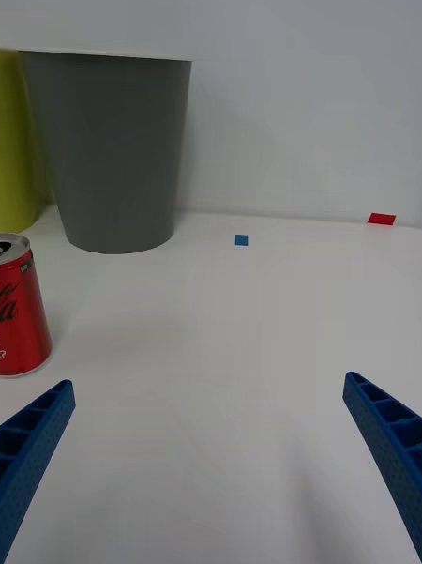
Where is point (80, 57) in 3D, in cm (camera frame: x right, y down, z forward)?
(-12.7, -21.8, 35.3)

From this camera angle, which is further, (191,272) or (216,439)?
(191,272)

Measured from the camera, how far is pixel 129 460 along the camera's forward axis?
237mm

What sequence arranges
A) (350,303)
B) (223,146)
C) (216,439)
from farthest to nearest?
(223,146)
(350,303)
(216,439)

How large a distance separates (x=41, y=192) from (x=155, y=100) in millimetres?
329

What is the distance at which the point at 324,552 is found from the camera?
198mm

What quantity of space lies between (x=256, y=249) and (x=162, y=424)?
1.054 ft

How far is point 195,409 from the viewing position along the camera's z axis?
276 mm

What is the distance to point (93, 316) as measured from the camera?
368mm

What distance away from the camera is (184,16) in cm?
49.2

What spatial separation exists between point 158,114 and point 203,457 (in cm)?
35.3

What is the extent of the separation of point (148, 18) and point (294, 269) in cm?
39.3

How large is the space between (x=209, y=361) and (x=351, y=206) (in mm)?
442

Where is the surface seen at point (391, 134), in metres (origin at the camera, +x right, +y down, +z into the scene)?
(0.279, -0.227, 0.567)

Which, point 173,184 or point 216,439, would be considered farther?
point 173,184

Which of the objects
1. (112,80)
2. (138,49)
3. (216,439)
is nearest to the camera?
(216,439)

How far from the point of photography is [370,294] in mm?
440

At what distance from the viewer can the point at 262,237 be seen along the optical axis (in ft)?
1.854

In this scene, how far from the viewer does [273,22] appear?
49.2 centimetres

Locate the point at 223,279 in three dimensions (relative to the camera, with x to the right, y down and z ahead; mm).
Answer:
(15, -3, 450)

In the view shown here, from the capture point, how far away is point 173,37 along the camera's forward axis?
1.657ft

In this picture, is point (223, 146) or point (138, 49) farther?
point (223, 146)

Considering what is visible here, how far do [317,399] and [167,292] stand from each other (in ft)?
0.655
